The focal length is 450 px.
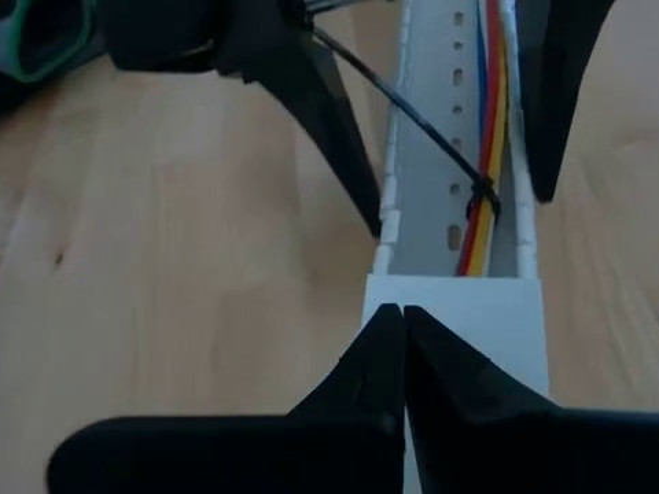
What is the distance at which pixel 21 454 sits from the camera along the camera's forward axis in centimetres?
19.5

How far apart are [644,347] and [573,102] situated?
0.090m

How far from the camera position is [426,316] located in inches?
3.78

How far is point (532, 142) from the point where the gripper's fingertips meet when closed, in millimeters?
82

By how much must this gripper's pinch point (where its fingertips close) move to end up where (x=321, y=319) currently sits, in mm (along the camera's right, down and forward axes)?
(-20, 11, 82)

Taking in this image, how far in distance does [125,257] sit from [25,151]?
0.460ft

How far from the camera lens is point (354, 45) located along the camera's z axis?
0.909ft

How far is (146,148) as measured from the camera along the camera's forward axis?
278 millimetres

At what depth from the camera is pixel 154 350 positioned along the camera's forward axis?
204 millimetres

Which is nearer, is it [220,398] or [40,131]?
[220,398]

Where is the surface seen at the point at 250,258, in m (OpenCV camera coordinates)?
(-0.037, 0.006, 0.216)

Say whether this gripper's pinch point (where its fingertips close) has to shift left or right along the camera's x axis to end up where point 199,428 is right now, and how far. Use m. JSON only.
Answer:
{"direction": "left", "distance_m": 0.028}

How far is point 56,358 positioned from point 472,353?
210 millimetres

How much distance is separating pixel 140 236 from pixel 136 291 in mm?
33

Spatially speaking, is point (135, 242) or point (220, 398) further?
point (135, 242)

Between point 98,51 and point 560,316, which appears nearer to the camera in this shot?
point 560,316

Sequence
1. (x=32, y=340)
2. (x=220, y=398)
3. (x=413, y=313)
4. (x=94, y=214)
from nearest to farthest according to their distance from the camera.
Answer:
(x=413, y=313), (x=220, y=398), (x=32, y=340), (x=94, y=214)

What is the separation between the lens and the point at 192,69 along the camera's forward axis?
5.73 inches

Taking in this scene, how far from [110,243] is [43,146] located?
0.382ft

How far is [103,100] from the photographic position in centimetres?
31.7

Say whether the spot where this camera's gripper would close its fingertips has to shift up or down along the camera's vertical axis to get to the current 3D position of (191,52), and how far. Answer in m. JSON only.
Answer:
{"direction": "up", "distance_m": 0.079}

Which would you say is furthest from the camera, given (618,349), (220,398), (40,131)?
(40,131)

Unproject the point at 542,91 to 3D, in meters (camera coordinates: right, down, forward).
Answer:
(0.067, -0.049, 0.136)

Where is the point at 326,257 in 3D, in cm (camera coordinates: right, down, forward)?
(-0.1, 0.5, 20.5)

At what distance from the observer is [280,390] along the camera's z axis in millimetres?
179

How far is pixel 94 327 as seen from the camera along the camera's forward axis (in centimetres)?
22.0

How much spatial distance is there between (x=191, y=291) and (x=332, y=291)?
7.0 centimetres
